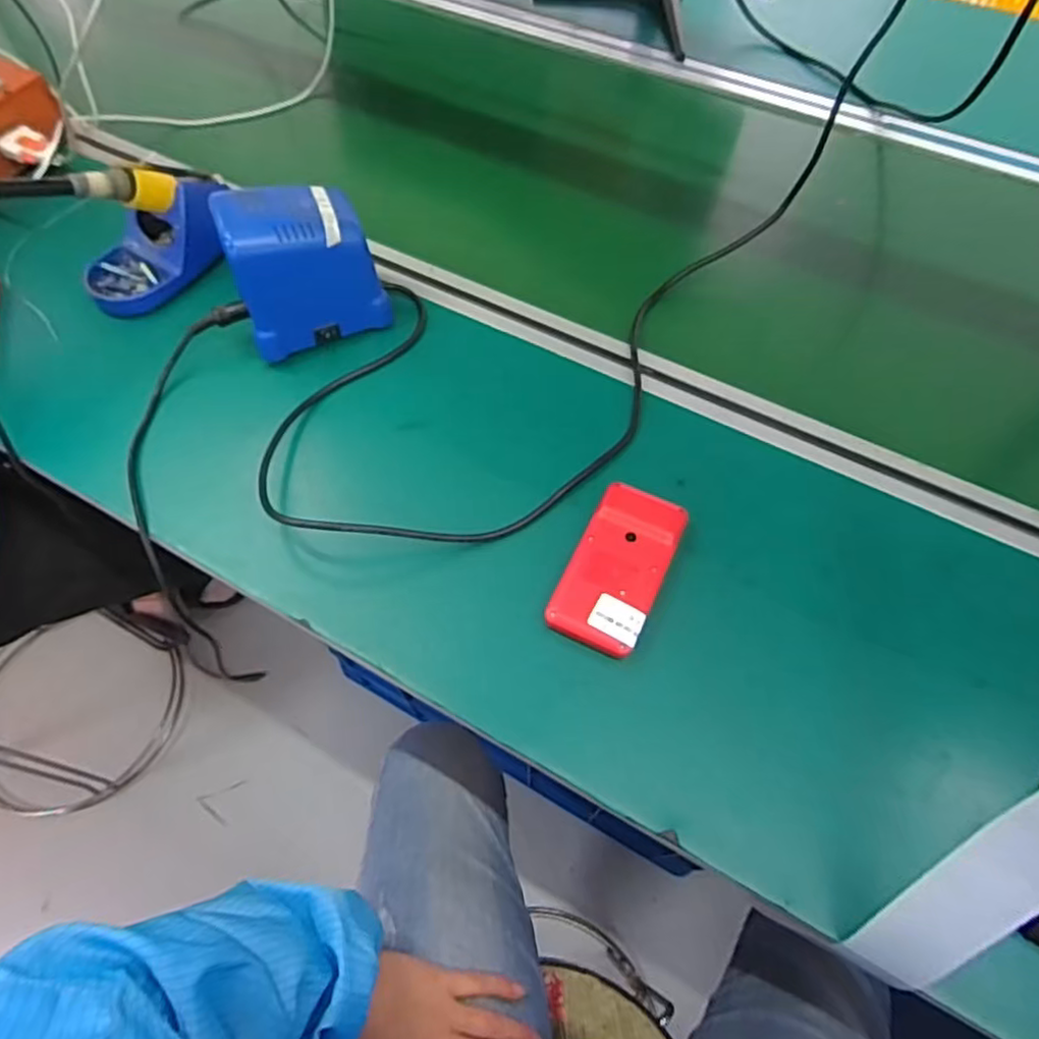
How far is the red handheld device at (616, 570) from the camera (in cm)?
47.4
